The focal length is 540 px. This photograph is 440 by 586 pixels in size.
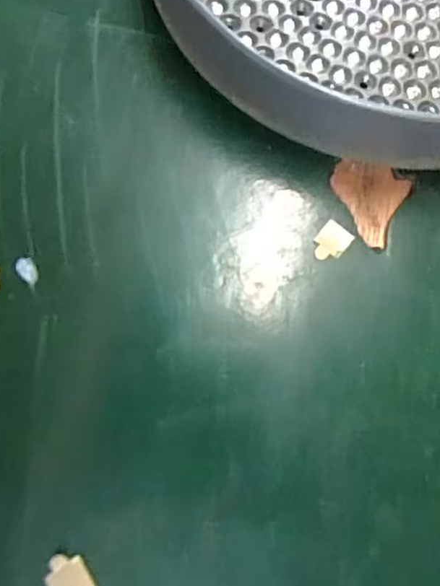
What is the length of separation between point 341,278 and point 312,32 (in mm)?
52

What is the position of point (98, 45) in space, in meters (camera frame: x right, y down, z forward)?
(-0.027, -0.054, 0.115)

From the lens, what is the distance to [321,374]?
3.96 inches

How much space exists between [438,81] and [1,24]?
93 mm

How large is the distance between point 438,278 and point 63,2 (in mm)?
100

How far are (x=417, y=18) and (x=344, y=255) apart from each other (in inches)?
2.15

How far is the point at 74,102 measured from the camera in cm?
11.1

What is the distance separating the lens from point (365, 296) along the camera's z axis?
0.104 meters

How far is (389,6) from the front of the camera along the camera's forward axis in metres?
0.113

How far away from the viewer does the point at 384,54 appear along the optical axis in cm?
11.0

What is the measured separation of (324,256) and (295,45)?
0.044 m

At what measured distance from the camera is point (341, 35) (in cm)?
11.0

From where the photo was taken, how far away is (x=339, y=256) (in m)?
0.106

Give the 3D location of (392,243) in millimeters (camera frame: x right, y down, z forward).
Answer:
(35, -10, 108)

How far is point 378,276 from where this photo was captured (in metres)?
0.105

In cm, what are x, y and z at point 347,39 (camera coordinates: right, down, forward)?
(2.7, -5.3, 11.0)

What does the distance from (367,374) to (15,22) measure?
10.4 cm

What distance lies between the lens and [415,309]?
0.104m
